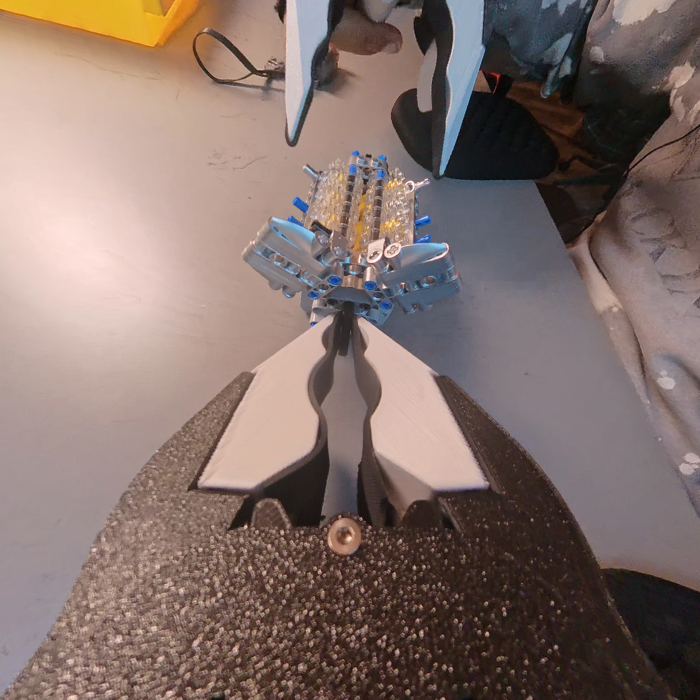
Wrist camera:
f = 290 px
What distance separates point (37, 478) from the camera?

13.1 cm

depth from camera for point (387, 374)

9.7 cm

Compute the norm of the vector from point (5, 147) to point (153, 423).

22.5 cm

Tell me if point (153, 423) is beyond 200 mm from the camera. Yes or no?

no

